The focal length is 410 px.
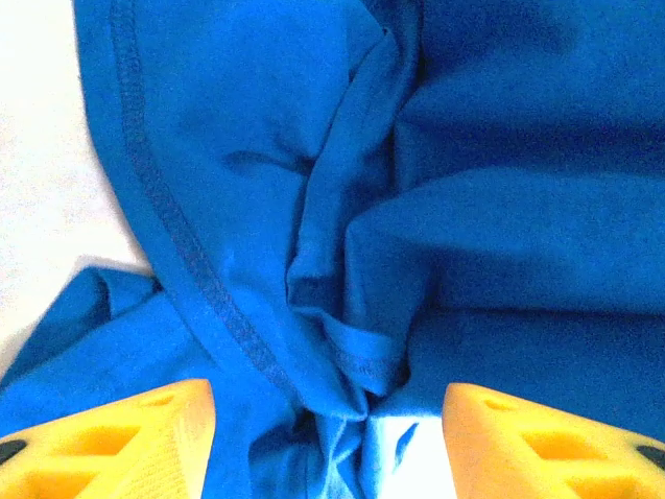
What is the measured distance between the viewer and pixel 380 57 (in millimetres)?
212

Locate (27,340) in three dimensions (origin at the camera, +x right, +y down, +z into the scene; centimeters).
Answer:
(-8.5, 2.6, 11.2)

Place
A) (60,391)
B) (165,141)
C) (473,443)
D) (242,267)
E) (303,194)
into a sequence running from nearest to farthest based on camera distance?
(473,443), (60,391), (165,141), (242,267), (303,194)

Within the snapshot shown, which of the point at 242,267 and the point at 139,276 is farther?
the point at 242,267

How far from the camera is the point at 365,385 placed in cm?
18.0

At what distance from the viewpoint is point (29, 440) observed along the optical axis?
0.06m

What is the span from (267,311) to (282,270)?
2.1 cm

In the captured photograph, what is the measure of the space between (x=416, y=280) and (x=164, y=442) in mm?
150

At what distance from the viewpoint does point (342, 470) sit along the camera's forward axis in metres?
0.21

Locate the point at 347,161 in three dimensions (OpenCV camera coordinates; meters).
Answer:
(0.007, -0.043, 0.199)

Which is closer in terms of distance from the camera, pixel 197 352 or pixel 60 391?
pixel 60 391

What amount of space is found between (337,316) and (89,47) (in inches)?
5.51

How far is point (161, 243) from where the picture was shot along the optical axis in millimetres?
136

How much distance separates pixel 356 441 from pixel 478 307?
0.293 ft

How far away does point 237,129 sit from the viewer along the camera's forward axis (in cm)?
15.9

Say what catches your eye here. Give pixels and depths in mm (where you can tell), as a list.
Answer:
- stitched hem (155, 197): 133 mm
- t-shirt (500, 176)

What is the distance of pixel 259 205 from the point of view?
6.42 inches

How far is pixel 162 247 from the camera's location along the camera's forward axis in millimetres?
136
